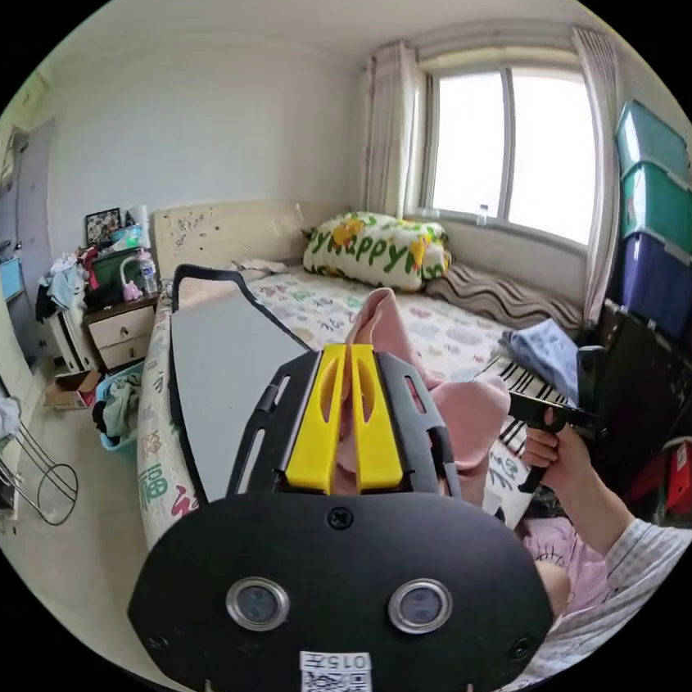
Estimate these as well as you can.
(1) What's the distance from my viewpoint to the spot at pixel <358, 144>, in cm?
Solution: ~188 centimeters
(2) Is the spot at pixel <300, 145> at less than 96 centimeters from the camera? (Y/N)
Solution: N
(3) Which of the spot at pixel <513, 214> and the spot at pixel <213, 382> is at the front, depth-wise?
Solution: the spot at pixel <213, 382>
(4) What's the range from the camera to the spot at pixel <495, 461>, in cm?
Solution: ~48 centimeters
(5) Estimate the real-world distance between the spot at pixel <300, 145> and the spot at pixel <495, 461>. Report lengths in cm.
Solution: ~281 centimeters
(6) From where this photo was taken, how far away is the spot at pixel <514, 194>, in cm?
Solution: ~128 centimeters
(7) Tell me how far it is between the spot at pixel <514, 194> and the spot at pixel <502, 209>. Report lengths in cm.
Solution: ~17 centimeters
